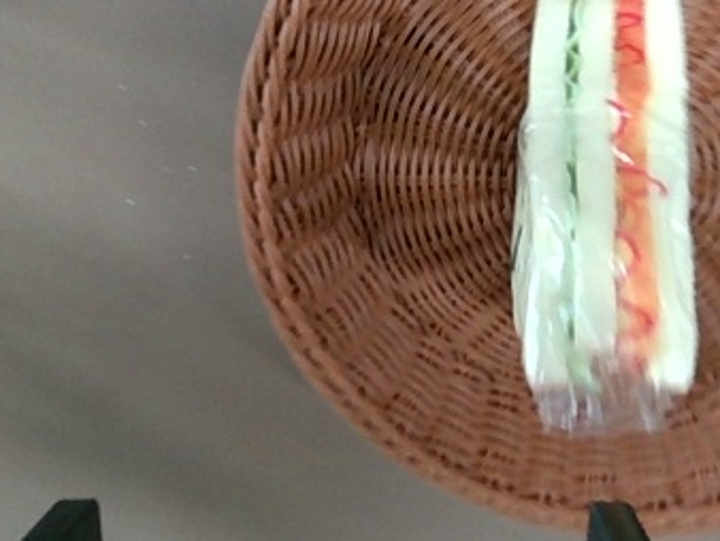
camera range to the reddish-brown wicker basket located at (365, 154) (cm) ... 34.9
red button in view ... no
depth of the spot at pixel (424, 525) (cm) ... 42.7
